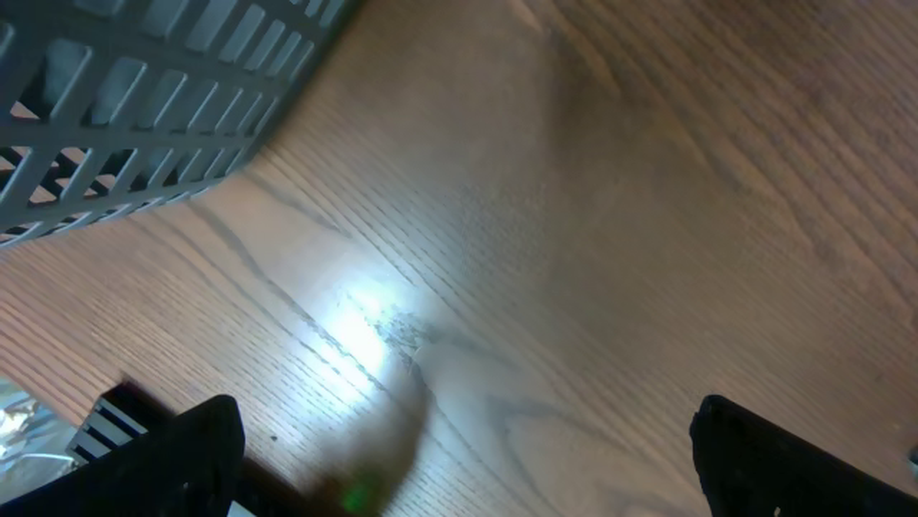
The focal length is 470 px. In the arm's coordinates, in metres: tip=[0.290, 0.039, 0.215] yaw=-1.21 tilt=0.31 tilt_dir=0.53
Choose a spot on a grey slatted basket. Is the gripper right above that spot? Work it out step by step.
Grey slatted basket: at (151, 85)
Spot straight below the gripper: (479, 259)
Gap right in the image ~ -0.116 m
Gap up in the image ~ 0.083 m
Image right, in the arm's axes = (cos(yaw), sin(yaw)) = (cos(-1.21), sin(-1.21)) = (0.353, -0.936)
Image up, in the arm's axes = (-sin(yaw), cos(yaw)) = (0.936, 0.353)
Move = gap right * image right + gap up * image up = -0.116 * (0.353, -0.936) + 0.083 * (0.936, 0.353) = (0.037, 0.138) m
New position = tip + move = (0.290, 0.039) + (0.037, 0.138) = (0.327, 0.177) m
Length of the move = sqrt(0.037**2 + 0.138**2) = 0.143 m
Lined up (within 0.02 m)? 0.143 >= 0.02, so no
